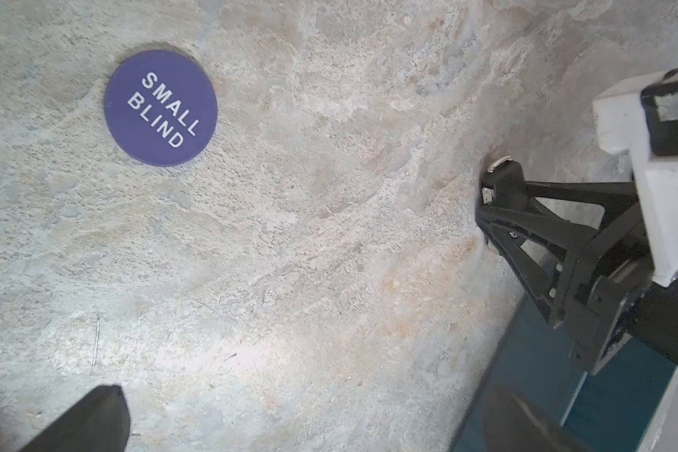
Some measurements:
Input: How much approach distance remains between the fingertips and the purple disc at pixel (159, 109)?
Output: 100 millimeters
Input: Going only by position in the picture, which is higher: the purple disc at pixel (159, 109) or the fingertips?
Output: The purple disc at pixel (159, 109)
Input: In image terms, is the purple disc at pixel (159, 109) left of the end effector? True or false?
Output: True
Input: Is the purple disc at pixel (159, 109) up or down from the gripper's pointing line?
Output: Up
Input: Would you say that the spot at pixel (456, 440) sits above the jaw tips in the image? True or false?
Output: False
